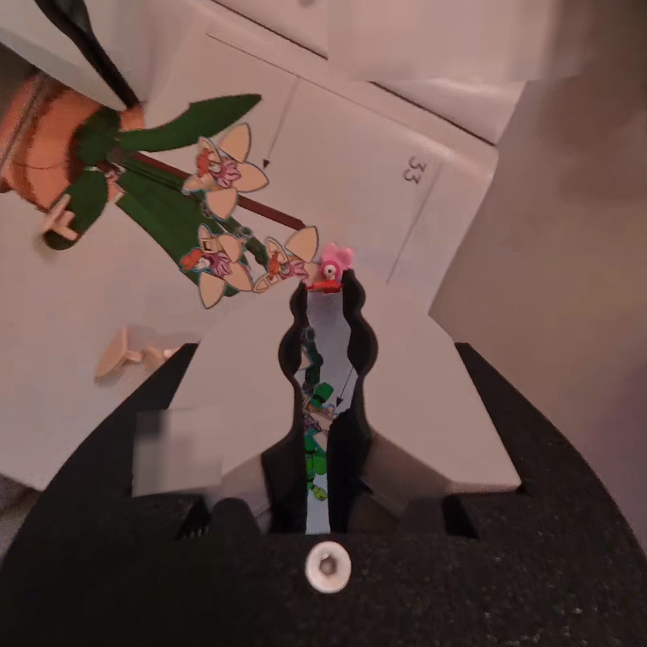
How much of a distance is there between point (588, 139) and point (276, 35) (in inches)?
5.46

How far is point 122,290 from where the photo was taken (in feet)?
0.464

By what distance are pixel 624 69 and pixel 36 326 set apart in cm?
26.4

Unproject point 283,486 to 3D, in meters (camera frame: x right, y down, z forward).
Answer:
(-0.008, 0.033, 0.078)

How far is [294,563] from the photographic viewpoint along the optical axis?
0.051 m

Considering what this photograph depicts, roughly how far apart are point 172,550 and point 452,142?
0.535 ft

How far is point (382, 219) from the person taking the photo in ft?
0.489

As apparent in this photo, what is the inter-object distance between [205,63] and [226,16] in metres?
0.021

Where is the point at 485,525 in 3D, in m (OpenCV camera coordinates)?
(0.025, 0.031, 0.059)

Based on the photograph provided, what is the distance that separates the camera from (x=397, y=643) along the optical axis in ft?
0.145

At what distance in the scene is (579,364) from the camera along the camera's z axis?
158mm

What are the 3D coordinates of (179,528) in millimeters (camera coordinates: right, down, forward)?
(-22, 31, 59)

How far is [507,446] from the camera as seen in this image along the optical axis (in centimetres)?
6.9

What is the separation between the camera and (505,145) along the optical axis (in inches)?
6.02

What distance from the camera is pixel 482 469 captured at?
6.6 centimetres

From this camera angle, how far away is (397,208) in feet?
0.491

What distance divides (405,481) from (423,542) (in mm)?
15

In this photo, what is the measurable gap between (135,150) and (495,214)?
0.477 ft
